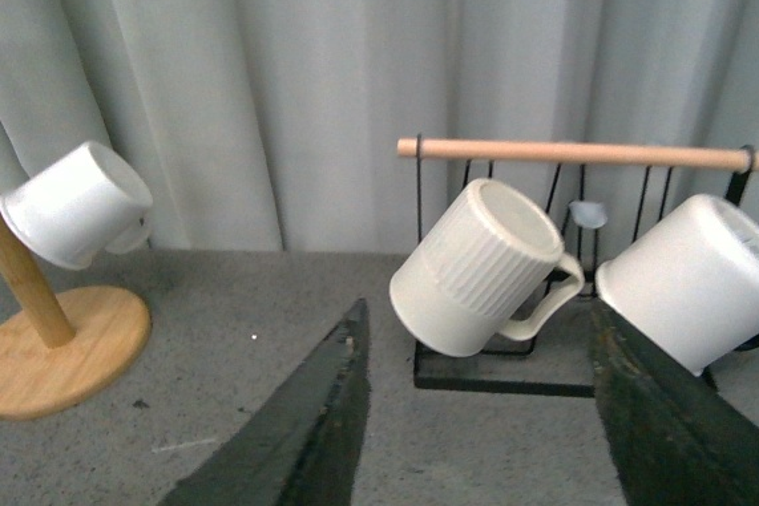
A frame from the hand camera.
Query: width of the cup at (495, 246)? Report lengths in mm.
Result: 116 millimeters
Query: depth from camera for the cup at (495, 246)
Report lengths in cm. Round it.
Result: 31 centimeters
